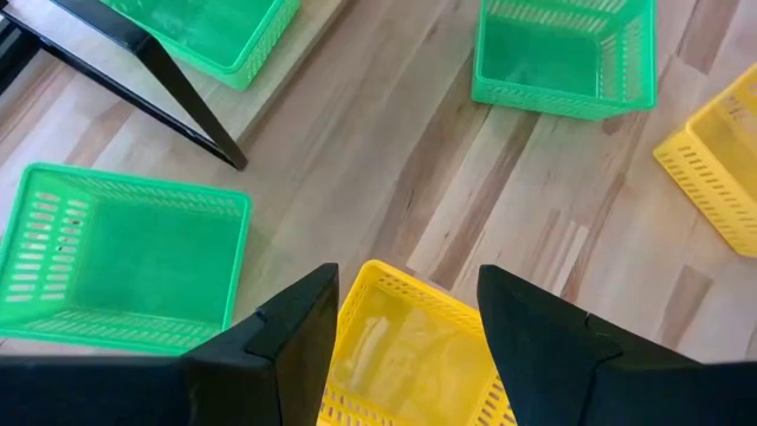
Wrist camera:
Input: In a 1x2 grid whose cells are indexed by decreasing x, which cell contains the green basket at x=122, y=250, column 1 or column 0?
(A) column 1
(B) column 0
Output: (A) column 1
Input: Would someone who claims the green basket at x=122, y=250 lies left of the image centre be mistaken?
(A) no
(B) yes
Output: (A) no
